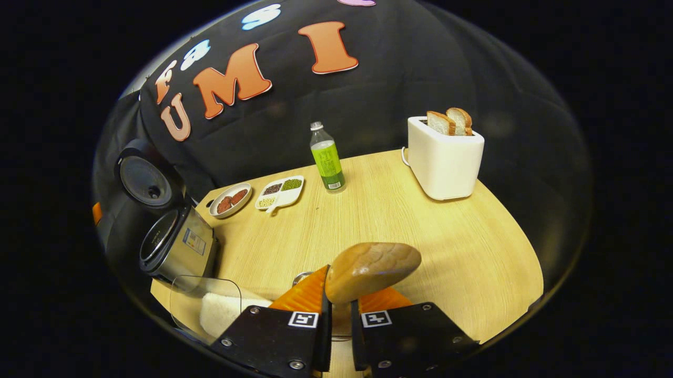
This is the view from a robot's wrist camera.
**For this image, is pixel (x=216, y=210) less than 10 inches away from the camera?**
no

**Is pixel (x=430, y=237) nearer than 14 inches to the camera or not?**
yes

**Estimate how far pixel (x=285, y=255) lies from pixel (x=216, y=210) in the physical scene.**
about 16.1 inches

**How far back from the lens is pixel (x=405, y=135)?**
about 21.4 inches

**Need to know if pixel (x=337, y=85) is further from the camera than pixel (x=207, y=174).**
no

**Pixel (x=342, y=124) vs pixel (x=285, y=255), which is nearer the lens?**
pixel (x=285, y=255)

